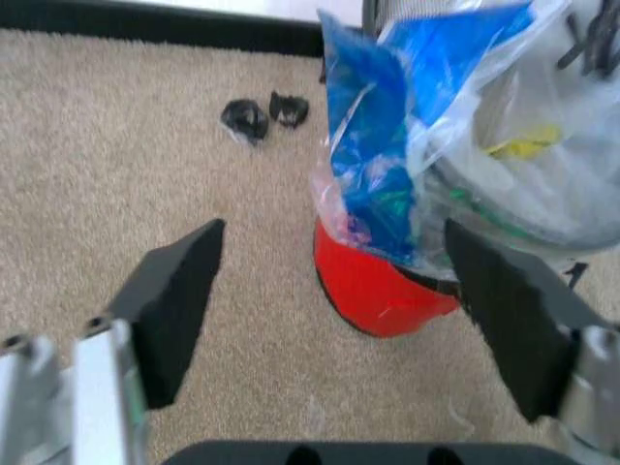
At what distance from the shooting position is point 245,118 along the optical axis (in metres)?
0.487

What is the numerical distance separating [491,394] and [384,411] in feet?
0.520

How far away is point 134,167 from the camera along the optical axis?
1.406 feet

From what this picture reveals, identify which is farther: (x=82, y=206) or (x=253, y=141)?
(x=253, y=141)

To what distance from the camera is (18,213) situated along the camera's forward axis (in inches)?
14.72

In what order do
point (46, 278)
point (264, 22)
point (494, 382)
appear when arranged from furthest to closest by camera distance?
point (264, 22) → point (494, 382) → point (46, 278)

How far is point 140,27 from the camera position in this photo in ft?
1.594

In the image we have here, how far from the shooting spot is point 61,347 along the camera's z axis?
0.334 metres

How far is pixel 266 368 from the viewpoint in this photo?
0.379 m

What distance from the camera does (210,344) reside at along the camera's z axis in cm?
37.4

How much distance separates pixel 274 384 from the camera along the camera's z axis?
37.4 centimetres

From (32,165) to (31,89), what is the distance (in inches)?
3.76

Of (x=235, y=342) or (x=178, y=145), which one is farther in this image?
(x=178, y=145)

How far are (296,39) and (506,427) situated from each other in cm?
54.1

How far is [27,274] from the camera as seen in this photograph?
0.354 m

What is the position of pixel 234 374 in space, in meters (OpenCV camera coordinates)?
(-0.086, 0.122, 0.369)

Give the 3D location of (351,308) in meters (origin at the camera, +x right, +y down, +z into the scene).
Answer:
(0.052, 0.067, 0.384)

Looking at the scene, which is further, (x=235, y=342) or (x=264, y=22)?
(x=264, y=22)

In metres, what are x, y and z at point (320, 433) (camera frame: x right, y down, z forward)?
(0.014, 0.172, 0.364)

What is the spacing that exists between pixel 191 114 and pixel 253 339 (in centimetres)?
27.4

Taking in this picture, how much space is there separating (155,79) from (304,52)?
0.252 meters

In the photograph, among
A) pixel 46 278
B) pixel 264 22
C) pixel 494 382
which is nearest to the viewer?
pixel 46 278

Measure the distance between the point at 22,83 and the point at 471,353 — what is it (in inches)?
26.88
